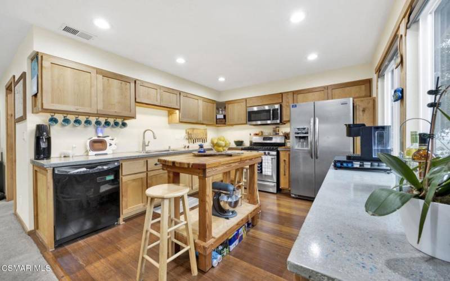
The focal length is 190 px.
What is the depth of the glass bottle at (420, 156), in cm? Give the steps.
Opposite edges: (425, 132), (419, 177)
Physical size ≈ 18.1 cm
Size in pixels = sqrt((425 - 419)^2 + (177 - 132)^2) = 45 px
Depth = focal length * physical size / size in pixels = 190 * 18.1 / 45 = 76.4 cm
